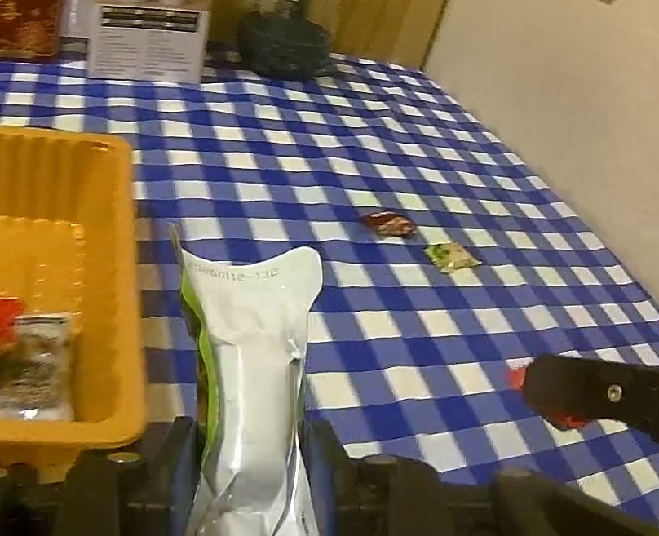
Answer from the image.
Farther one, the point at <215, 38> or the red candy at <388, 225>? point at <215, 38>
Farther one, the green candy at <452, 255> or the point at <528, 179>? point at <528, 179>
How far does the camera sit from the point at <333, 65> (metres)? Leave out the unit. 0.858
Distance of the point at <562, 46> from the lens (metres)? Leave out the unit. 0.713
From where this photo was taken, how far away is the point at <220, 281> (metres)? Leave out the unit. 0.163
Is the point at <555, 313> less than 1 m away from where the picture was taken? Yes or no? yes
